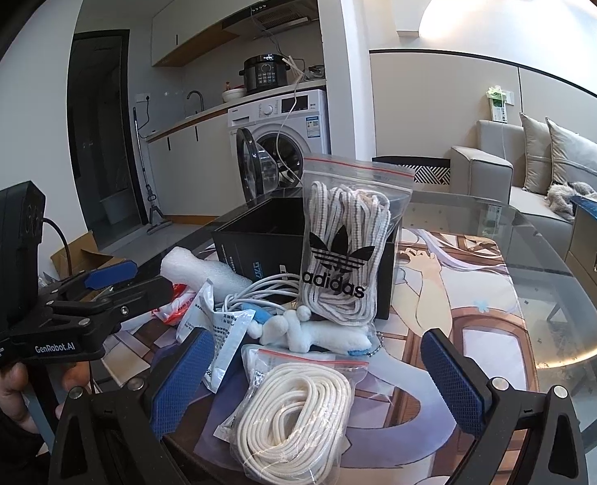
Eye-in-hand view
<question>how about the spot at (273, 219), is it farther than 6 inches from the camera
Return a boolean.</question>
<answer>True</answer>
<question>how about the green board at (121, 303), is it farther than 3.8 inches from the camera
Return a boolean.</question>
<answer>Green board not visible</answer>
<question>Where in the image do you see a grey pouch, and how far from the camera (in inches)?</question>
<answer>(220, 330), 6.8 inches</answer>
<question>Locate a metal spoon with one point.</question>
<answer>Can't see any metal spoon</answer>
